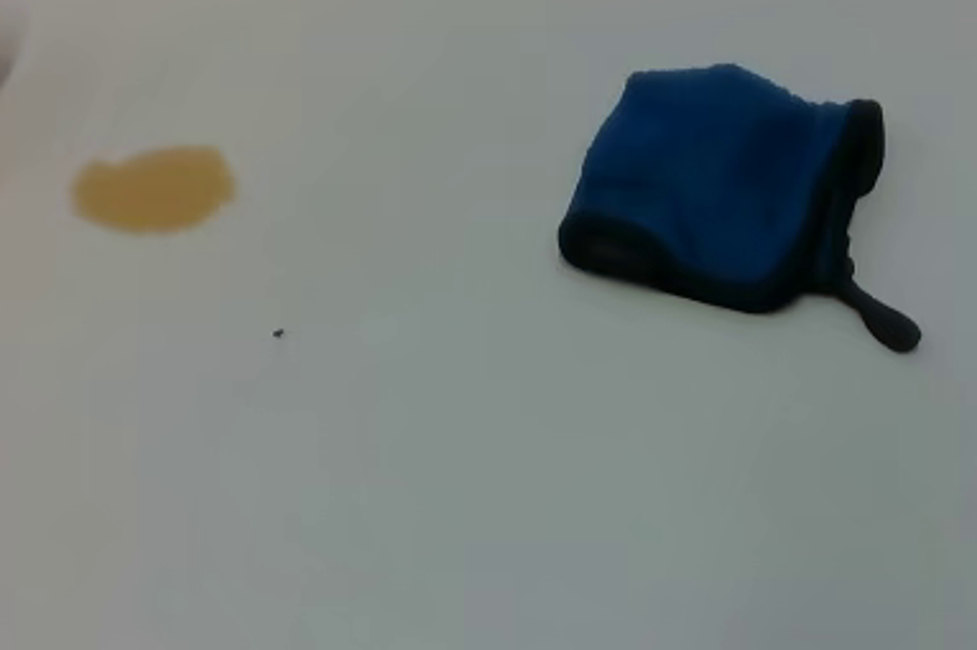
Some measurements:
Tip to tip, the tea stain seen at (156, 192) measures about 66 mm.
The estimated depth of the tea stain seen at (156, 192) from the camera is 640 mm.
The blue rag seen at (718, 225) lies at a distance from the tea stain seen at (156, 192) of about 231 mm.
